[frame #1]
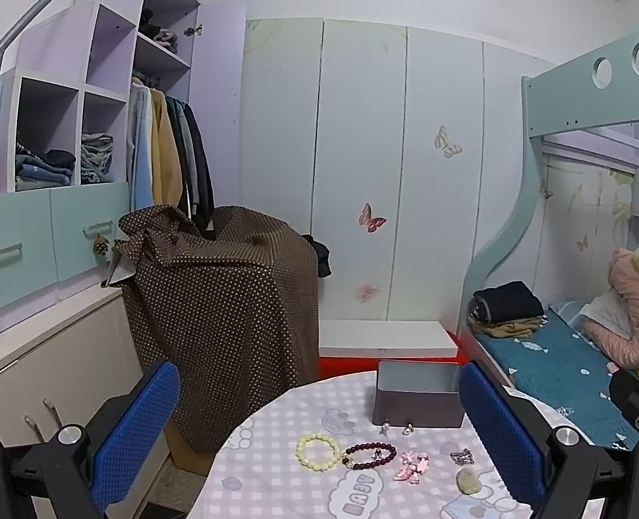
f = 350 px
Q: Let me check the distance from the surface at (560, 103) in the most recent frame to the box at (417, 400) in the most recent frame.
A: About 136.1 cm
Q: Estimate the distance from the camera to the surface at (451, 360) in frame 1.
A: About 132.7 cm
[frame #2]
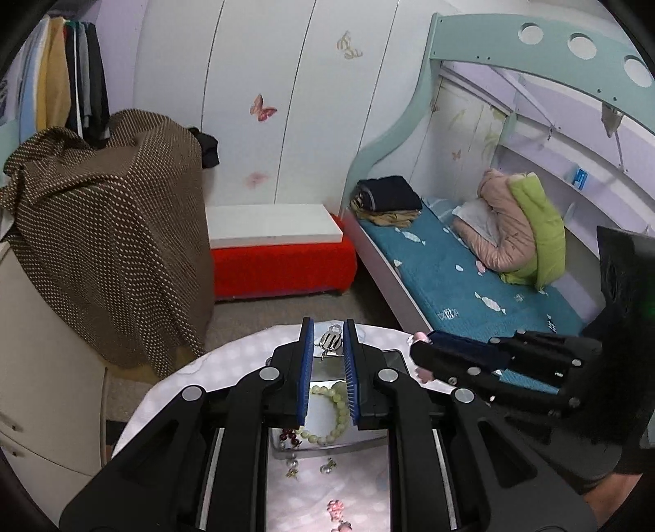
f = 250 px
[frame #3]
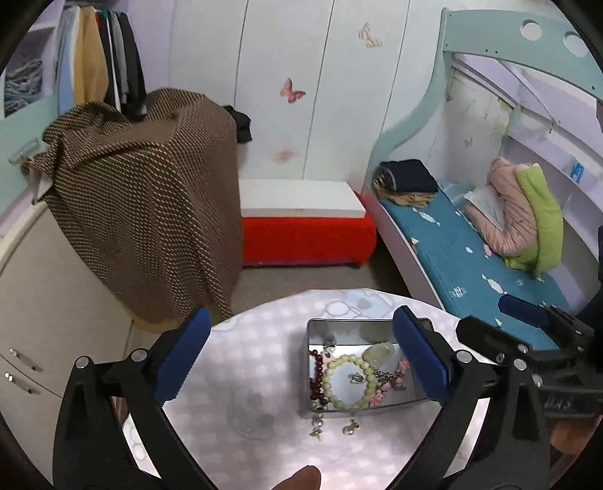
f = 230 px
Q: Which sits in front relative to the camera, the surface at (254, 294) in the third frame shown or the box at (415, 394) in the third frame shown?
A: The box at (415, 394) in the third frame shown
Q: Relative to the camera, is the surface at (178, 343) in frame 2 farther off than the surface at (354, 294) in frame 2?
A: No
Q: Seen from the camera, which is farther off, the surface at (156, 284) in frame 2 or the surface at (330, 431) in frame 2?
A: The surface at (156, 284) in frame 2
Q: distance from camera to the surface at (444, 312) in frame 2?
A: About 80.9 cm
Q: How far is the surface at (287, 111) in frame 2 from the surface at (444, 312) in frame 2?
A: About 106.2 cm
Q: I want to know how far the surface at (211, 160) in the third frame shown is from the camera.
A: About 57.5 cm
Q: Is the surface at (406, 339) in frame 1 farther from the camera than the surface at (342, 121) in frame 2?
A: Yes
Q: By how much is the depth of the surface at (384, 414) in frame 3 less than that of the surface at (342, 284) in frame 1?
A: 144.6 cm
